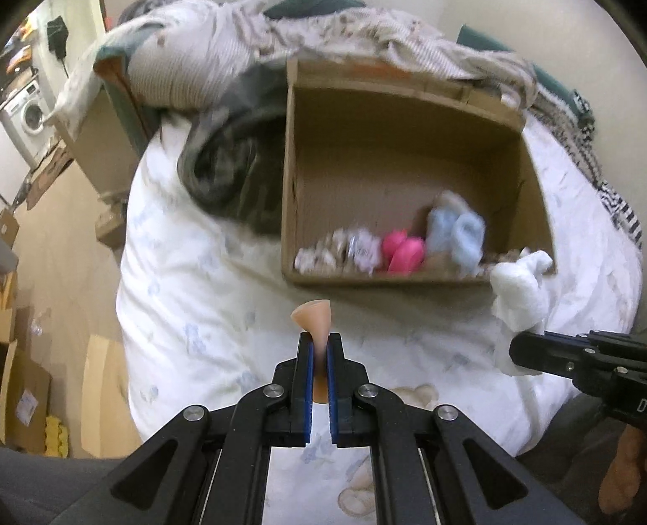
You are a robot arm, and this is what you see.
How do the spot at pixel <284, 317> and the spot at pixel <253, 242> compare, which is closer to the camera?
spot at pixel <284, 317>
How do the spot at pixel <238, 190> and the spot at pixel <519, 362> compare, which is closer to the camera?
spot at pixel <519, 362>
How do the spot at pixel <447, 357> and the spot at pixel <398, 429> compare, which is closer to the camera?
spot at pixel <398, 429>
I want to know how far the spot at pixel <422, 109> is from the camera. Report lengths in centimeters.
22.8
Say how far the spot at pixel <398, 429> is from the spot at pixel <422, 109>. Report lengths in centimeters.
28.4
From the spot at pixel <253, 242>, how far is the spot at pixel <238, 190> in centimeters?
6.3
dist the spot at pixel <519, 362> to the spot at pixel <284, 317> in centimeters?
19.7
